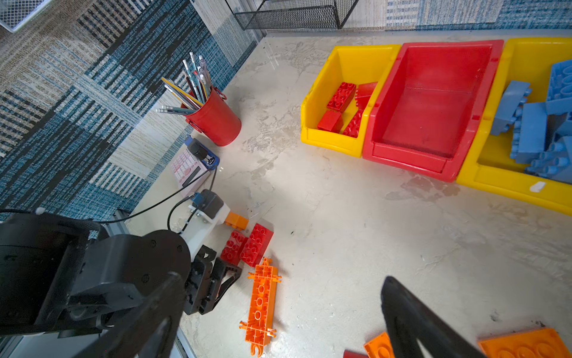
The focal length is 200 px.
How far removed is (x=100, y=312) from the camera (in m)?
0.186

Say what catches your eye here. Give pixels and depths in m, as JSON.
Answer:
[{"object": "red bin", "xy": [433, 108], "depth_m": 0.342}]

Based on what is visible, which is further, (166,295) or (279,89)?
(279,89)

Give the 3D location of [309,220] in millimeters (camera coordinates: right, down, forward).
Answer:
(47, 71, 352)

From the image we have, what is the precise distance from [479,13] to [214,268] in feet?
2.064

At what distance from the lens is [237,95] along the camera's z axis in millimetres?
612

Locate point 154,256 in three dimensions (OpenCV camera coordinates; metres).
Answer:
(-0.114, 0.066, 0.179)

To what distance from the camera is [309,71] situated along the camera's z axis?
525 millimetres

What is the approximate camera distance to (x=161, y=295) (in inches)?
3.15

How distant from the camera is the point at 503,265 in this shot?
9.19 inches

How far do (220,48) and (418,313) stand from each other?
788 mm

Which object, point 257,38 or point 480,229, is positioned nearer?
point 480,229

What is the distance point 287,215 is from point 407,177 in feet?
0.677

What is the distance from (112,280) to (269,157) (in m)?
0.338

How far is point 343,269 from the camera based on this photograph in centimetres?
29.8

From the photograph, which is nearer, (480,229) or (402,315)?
(402,315)

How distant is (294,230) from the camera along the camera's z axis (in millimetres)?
356

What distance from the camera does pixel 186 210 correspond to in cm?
49.0
